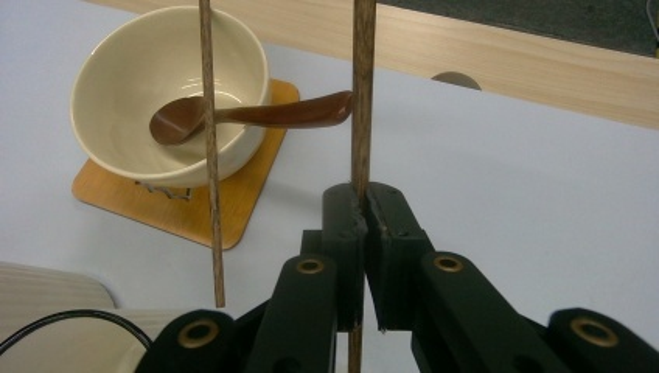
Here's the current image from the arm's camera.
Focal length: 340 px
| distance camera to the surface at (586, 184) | 0.234 metres |
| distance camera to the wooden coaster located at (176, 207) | 0.243 metres |
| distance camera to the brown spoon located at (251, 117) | 0.177 metres |
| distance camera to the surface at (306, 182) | 0.247 metres |
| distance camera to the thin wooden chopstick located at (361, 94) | 0.093 metres |
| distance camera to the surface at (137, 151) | 0.231 metres |
